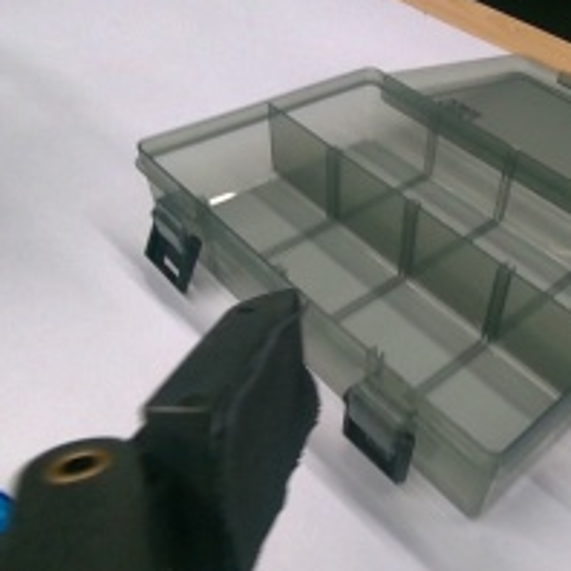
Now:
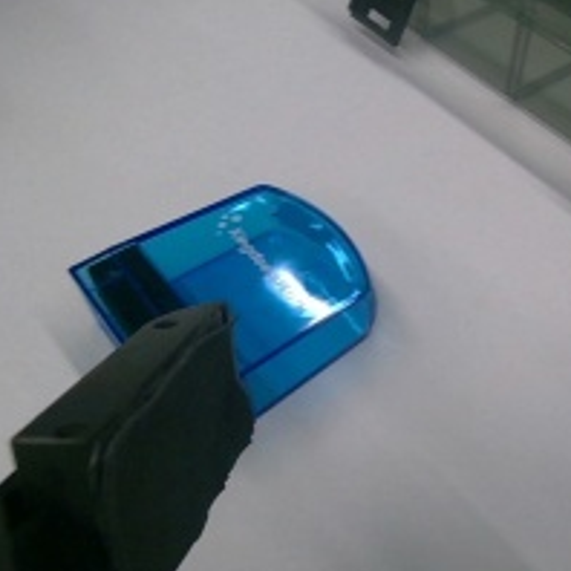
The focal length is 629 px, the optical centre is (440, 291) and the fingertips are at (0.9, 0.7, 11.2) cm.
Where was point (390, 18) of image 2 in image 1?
[178, 267]
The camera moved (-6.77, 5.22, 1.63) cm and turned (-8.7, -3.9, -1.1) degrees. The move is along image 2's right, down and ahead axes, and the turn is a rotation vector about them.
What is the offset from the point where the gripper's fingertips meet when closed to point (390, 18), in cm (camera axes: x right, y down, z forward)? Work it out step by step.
In image 1: (178, 267)
Lens distortion: small
Without the rotation = (178, 267) rotated by (8.7, 3.9, 1.1) degrees = (224, 167)
Disparity in x = 224 - 390 = -166 px
Pixels from centre = 224 - 440 = -216 px
Depth = (focal length × move right - pixels from centre × move ahead) / disparity = (629 × (-6.77) - (-216) × 1.63) / (-166) = (-4258.33 - (-352.08)) / (-166) = -3906.25 / (-166) = 23.5 cm
Right of the camera = (x - centre x) × depth / focal length = (390 - 440) × 23.5 / 629 = -1.9 cm
Down from the camera = (y - centre y) × depth / focal length = (18 - 291) × 23.5 / 629 = -10.2 cm
From the fingertips = (right, down, depth) - fingertips = (-1.9, -10.2, 23.5) - (0.9, 0.7, 11.2) = (-2.8, -10.9, 12.3) cm
Between the fingers? no
